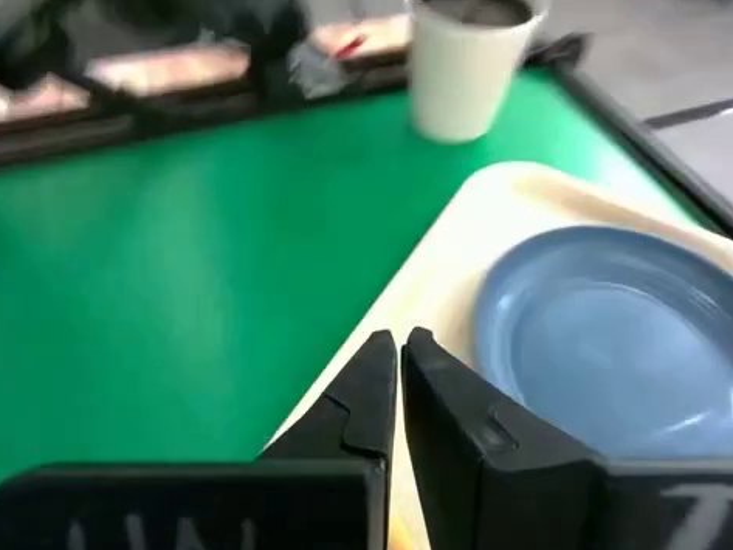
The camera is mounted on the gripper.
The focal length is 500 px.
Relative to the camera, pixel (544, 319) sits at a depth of 42 centimeters.
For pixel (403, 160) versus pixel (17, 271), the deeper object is pixel (403, 160).
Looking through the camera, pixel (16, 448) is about 35 centimeters away.
